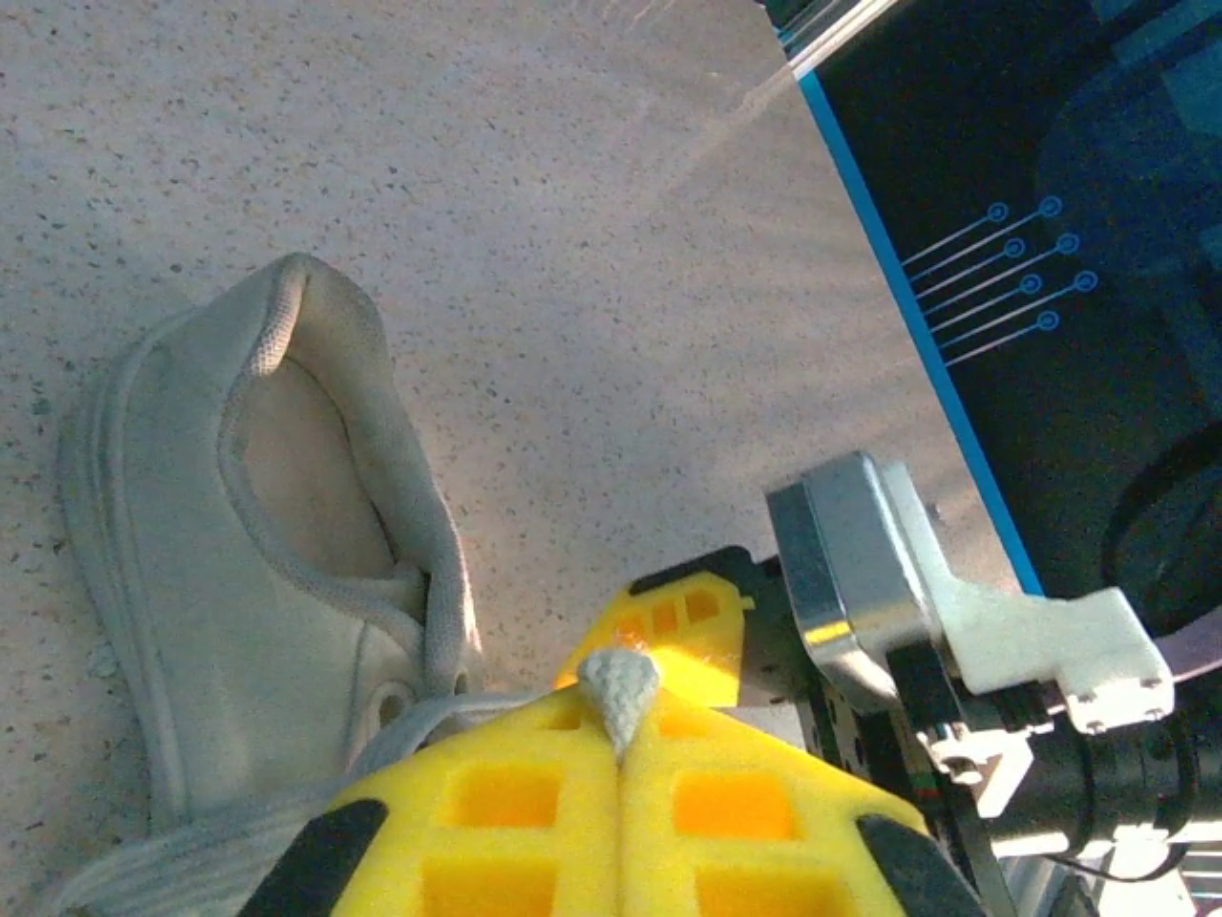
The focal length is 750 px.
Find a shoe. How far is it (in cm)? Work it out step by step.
Position in the image: (260, 526)
Edges: (192, 311), (334, 775)
Size in the image = √((334 - 192)² + (775 - 311)²) = 485 px
True size ≈ 11.0 cm
Depth = focal length · true size / size in the image = 750 · 11.0 / 485 = 17.0 cm
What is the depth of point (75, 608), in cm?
19.1
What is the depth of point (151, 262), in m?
0.235
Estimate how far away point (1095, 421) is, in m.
0.660
